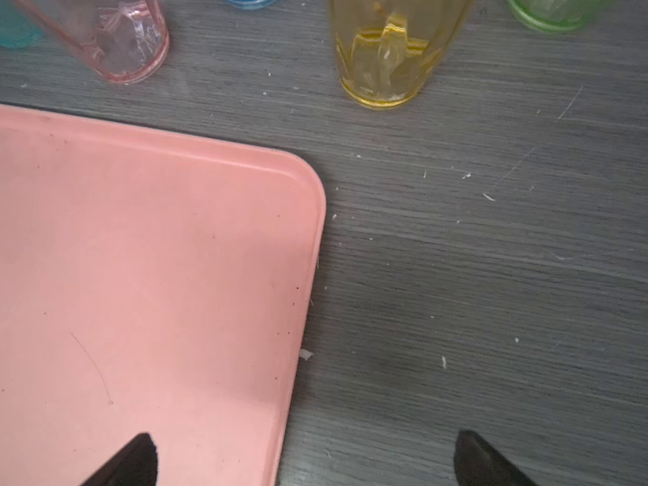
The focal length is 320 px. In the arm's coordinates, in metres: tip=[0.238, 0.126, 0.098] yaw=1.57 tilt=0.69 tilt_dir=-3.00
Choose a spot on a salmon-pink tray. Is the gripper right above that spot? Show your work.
Salmon-pink tray: at (95, 259)
Spot straight below the gripper: (324, 394)
Error right in the image ≈ -0.145 m
Error up in the image ≈ 0.077 m
Image right, in the arm's axes = (cos(yaw), sin(yaw)) = (cos(1.57), sin(1.57)) = (0.001, 1.000)
Image up, in the arm's axes = (-sin(yaw), cos(yaw)) = (-1.000, 0.001)
Move = error right × image right + error up × image up = -0.145 × (0.001, 1.000) + 0.077 × (-1.000, 0.001) = (-0.077, -0.145) m
Target = tip + move = (0.238, 0.126) + (-0.077, -0.145) = (0.161, -0.019) m
Distance to move = √((-0.077)² + (-0.145)²) = 0.164 m
Lined up (within 0.02 m)? 0.164 ≥ 0.02, so no
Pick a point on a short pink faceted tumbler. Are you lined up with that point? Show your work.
Short pink faceted tumbler: at (104, 17)
Spot straight below the gripper: (324, 394)
Error right in the image ≈ -0.120 m
Error up in the image ≈ 0.201 m
Image right, in the arm's axes = (cos(yaw), sin(yaw)) = (cos(1.57), sin(1.57)) = (0.001, 1.000)
Image up, in the arm's axes = (-sin(yaw), cos(yaw)) = (-1.000, 0.001)
Move = error right × image right + error up × image up = -0.120 × (0.001, 1.000) + 0.201 × (-1.000, 0.001) = (-0.201, -0.120) m
Target = tip + move = (0.238, 0.126) + (-0.201, -0.120) = (0.037, 0.006) m
Distance to move = √((-0.201)² + (-0.120)²) = 0.234 m
Lined up (within 0.02 m)? 0.234 ≥ 0.02, so no
